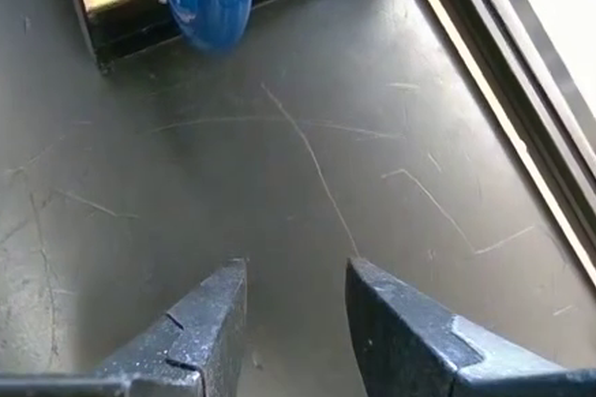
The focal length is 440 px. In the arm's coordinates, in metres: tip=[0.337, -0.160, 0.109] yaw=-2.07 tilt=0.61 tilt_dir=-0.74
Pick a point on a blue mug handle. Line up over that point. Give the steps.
Blue mug handle: pixel (205, 3)
Spot straight below the gripper: (250, 299)
Gap right in the image ≈ -0.028 m
Gap up in the image ≈ 0.092 m
Image right, in the arm's axes = (cos(yaw), sin(yaw)) = (cos(-2.07), sin(-2.07)) = (-0.479, -0.878)
Image up, in the arm's axes = (-sin(yaw), cos(yaw)) = (0.878, -0.479)
Move = gap right * image right + gap up * image up = -0.028 * (-0.479, -0.878) + 0.092 * (0.878, -0.479) = (0.094, -0.019) m
Goal = tip + move = (0.337, -0.160) + (0.094, -0.019) = (0.431, -0.179) m
Length of the move = sqrt(0.094^2 + (-0.019)^2) = 0.096 m
Lined up before the move (within 0.02 m)? 0.096 >= 0.02, so no
